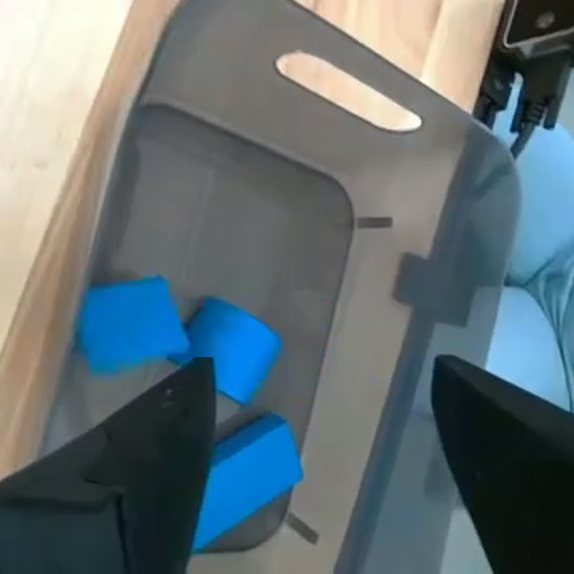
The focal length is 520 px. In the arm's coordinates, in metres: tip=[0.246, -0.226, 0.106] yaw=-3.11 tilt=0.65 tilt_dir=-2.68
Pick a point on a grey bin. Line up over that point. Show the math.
Grey bin: at (429, 273)
Where the gripper would land: (170, 330)
Error right in the picture ≈ 0.153 m
Error up in the picture ≈ 0.012 m
Picture right, in the arm's axes = (cos(yaw), sin(yaw)) = (cos(-3.11), sin(-3.11)) = (-1.000, -0.032)
Picture up, in the arm's axes = (-sin(yaw), cos(yaw)) = (0.032, -1.000)
Move = error right * picture right + error up * picture up = 0.153 * (-1.000, -0.032) + 0.012 * (0.032, -1.000) = (-0.153, -0.017) m
Goal = tip + move = (0.246, -0.226) + (-0.153, -0.017) = (0.093, -0.243) m
Distance to move = sqrt((-0.153)^2 + (-0.017)^2) = 0.154 m
Lined up before moving (within 0.02 m)? 0.154 >= 0.02, so no
